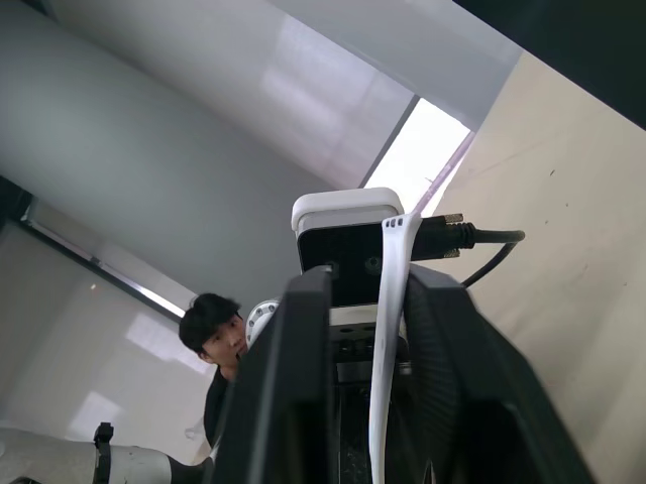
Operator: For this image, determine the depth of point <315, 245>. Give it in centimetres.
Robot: 16.0 centimetres
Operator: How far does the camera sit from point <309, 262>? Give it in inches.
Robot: 6.5 inches
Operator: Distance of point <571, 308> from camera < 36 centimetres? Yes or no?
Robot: yes
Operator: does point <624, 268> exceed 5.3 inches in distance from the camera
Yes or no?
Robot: yes
